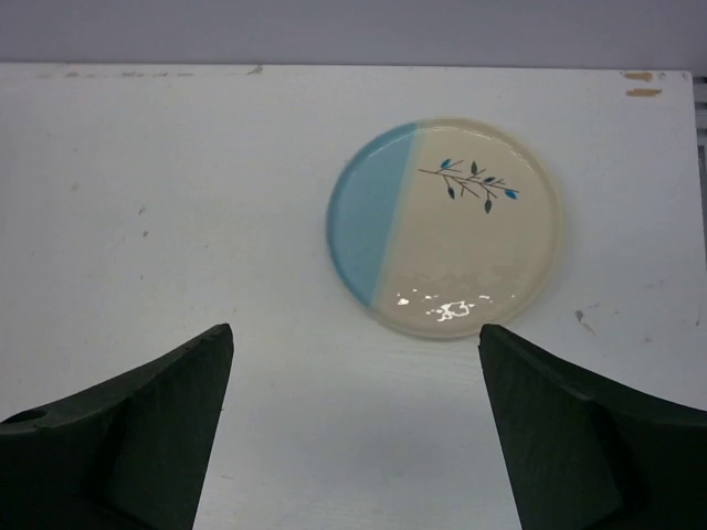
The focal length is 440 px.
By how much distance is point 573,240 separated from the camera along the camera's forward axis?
1.283 ft

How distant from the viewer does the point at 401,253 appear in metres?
0.402

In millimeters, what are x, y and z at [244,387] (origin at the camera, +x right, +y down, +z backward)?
(-104, 109, -395)

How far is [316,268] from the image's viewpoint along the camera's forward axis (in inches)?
16.34

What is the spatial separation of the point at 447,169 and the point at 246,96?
0.235 metres

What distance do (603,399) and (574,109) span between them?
1.381 feet

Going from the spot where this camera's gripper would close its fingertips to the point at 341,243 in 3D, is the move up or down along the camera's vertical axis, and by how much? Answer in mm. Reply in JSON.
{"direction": "up", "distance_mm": 46}

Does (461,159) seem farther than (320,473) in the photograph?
Yes

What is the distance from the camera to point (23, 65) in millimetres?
525

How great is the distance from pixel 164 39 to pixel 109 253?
0.238 meters

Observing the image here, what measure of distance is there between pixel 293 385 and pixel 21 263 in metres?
0.327

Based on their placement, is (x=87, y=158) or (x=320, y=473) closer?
(x=320, y=473)

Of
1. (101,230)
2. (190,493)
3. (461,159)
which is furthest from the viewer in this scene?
(101,230)

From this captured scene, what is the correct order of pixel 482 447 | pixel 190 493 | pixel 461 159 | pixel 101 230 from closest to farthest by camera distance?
1. pixel 190 493
2. pixel 482 447
3. pixel 461 159
4. pixel 101 230

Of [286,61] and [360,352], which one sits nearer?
[360,352]

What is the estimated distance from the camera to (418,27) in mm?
412

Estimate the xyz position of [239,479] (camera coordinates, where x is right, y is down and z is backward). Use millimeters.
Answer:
(-104, 184, -376)

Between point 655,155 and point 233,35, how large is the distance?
0.432 metres

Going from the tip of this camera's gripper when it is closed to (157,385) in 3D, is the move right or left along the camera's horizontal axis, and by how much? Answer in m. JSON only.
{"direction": "left", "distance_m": 0.042}

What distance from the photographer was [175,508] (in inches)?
4.07

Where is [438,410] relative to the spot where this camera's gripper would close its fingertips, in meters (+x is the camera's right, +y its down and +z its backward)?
(0.069, 0.098, -0.221)

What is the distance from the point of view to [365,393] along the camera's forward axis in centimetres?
38.1

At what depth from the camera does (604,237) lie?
388mm

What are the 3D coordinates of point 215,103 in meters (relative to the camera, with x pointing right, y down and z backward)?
(-0.158, -0.182, -0.478)

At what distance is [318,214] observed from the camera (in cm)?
42.9

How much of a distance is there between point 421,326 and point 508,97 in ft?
0.815

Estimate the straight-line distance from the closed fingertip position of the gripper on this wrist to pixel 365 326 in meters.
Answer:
0.249
